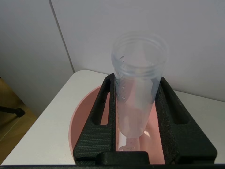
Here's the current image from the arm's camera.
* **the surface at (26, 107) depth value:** 123.3 cm
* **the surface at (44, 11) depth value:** 28.8 cm
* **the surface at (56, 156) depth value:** 24.8 cm
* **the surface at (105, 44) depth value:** 29.2 cm
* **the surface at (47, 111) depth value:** 30.7 cm
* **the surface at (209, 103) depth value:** 28.4 cm
